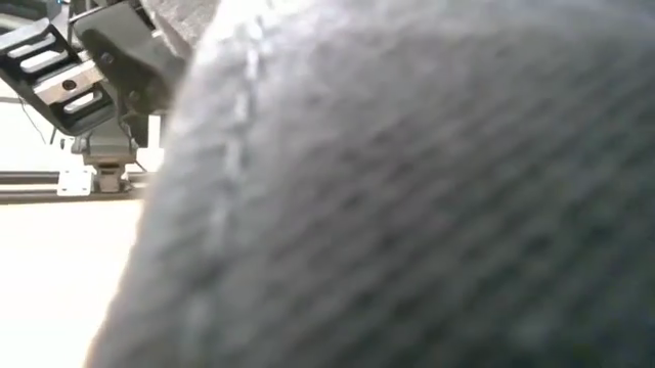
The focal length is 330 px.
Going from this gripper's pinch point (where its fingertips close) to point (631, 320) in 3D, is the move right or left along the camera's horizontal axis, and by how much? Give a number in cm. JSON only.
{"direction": "right", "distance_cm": 2.3}

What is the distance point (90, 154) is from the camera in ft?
1.987

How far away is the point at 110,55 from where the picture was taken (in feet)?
0.452

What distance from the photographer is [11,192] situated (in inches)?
23.28

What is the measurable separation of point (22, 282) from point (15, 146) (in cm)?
33.9

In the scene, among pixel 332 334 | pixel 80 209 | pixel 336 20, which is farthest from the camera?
pixel 80 209

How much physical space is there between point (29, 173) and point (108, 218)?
0.173 m

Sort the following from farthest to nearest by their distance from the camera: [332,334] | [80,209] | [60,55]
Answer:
[80,209] > [60,55] > [332,334]

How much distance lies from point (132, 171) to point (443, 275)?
0.800 m

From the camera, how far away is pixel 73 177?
0.648m

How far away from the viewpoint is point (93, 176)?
26.14 inches

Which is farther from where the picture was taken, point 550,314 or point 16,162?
point 16,162

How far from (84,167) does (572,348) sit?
838 millimetres

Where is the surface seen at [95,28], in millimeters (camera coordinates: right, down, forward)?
(-96, -65, 134)

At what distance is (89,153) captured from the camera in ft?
1.985

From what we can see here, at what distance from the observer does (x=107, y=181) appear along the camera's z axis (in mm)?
654

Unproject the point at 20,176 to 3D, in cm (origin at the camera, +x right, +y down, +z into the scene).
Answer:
(-58.3, -2.1, 61.9)

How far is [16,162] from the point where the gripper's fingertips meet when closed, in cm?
83.0

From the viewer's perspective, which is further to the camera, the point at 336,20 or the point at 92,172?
the point at 92,172

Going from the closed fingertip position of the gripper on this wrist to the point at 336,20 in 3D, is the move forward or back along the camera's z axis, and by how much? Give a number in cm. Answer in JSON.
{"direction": "back", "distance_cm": 5.1}

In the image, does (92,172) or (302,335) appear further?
(92,172)

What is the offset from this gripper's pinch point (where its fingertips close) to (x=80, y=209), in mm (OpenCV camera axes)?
(-489, 22, 519)

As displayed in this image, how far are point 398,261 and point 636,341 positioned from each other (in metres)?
0.026

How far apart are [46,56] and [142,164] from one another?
633mm

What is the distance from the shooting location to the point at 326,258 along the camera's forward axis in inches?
1.68

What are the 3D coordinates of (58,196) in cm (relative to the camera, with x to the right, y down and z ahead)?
(-51.1, 1.8, 61.8)

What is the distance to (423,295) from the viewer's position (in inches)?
1.56
